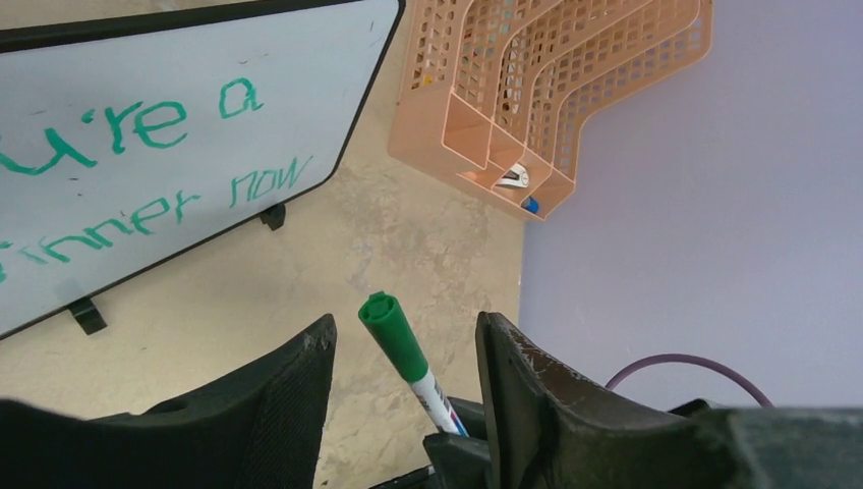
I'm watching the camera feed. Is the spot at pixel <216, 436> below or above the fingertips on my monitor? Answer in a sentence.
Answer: The spot at pixel <216, 436> appears below the fingertips in the photo.
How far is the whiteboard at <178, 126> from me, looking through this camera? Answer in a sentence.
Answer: Its depth is about 23.2 cm.
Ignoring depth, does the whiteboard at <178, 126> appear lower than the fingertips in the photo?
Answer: No.
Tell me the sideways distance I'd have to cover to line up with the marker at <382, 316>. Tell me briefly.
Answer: Approximately 0.8 cm to the left.
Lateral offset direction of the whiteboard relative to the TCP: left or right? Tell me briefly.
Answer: Going by the photo, left.
